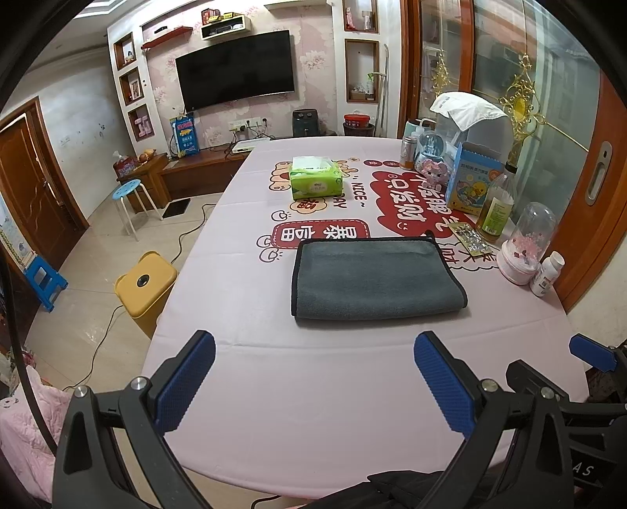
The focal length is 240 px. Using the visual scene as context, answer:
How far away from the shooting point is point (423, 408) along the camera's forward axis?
26.7 centimetres

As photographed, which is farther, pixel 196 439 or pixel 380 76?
pixel 380 76

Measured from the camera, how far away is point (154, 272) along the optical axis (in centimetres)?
89.7

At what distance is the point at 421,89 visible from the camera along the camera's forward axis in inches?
45.90

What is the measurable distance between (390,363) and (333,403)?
0.101 meters

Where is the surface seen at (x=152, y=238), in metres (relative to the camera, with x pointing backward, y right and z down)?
(-1.810, -1.431, -0.244)

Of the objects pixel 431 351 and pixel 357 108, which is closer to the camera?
pixel 431 351

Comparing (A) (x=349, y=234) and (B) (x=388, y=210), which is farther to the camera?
(B) (x=388, y=210)

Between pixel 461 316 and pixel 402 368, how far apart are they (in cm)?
14.9

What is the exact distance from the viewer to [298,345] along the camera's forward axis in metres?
0.352

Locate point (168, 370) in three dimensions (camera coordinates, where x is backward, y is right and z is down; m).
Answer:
(-0.074, -0.055, 0.040)

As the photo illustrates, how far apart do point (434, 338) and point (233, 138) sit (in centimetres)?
257.2

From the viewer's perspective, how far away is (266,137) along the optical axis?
2.113 metres

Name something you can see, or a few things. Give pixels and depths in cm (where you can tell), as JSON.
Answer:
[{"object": "white pill bottle", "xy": [547, 272]}, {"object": "yellow stool", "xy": [145, 282], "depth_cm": 85.8}, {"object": "pink tablecloth", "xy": [314, 392], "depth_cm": 30.2}, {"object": "green tissue pack", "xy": [316, 180], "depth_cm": 58.5}, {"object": "glass dome", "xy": [527, 243]}, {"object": "grey towel", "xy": [374, 276], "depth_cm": 42.0}]

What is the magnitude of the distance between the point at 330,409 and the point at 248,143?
89.47 inches

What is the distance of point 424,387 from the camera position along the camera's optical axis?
289 mm

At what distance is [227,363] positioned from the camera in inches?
13.15

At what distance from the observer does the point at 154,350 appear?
34.7 cm
